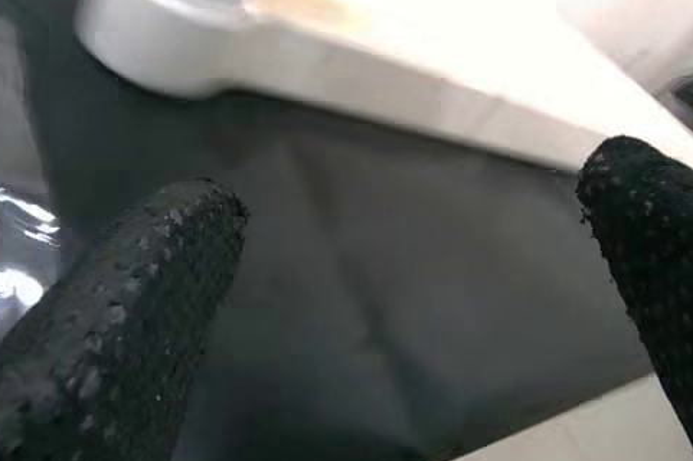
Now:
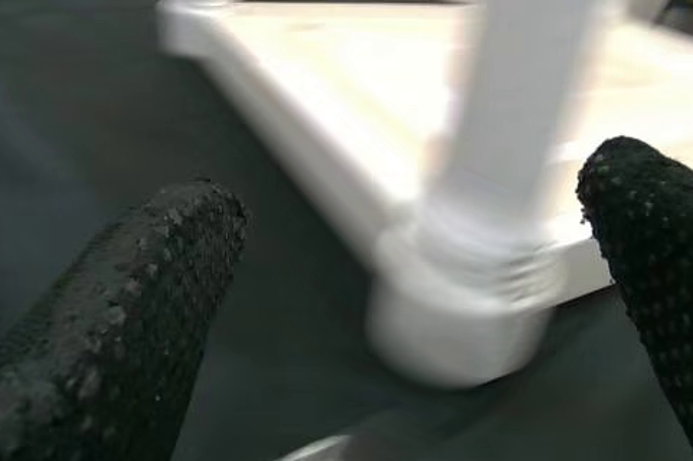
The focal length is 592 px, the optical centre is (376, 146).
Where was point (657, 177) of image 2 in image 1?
on the gripper
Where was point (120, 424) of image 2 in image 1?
on the gripper
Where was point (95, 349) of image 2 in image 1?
on the gripper
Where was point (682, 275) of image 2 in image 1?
on the gripper
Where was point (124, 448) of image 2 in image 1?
on the gripper
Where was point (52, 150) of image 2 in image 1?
out of view
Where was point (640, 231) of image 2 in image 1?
on the gripper
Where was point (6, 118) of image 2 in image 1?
out of view
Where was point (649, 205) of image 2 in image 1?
on the gripper
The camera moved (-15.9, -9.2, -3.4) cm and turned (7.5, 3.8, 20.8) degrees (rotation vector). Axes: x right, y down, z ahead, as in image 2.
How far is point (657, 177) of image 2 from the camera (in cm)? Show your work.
Same point in image 1: it moves with the camera, so can't triangulate
Depth by eye ~ 8.5 cm
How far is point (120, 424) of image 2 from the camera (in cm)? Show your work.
Same point in image 1: it moves with the camera, so can't triangulate
Depth by eye ~ 6.0 cm
